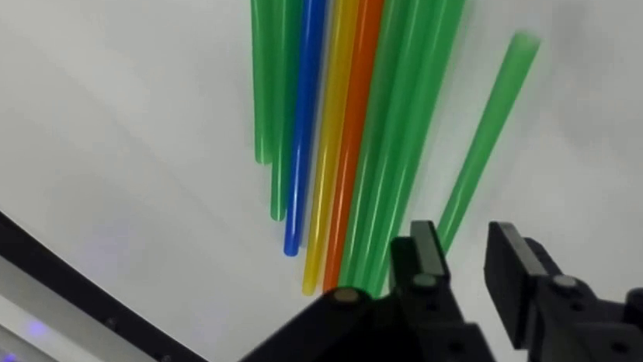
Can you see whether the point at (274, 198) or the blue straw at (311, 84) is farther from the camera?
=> The point at (274, 198) lies farther out.
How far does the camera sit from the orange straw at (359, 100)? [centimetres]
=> That's 19.2 cm.
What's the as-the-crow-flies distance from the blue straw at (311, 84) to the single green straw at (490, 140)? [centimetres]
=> Straight line: 6.8 cm.
